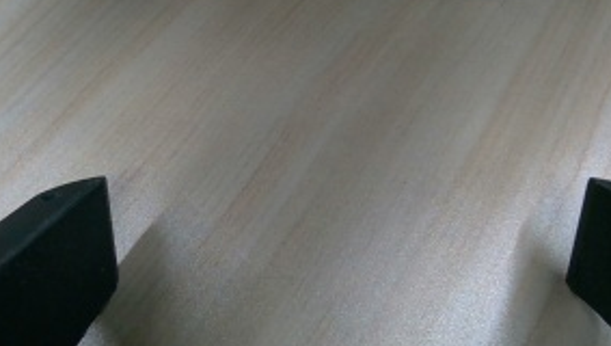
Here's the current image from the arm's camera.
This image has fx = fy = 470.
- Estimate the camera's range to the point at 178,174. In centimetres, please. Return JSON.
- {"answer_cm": 11}
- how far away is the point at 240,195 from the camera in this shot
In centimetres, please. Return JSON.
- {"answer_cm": 11}
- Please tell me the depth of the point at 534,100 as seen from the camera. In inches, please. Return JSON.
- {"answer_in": 5}
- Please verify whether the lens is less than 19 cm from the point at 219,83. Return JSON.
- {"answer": true}
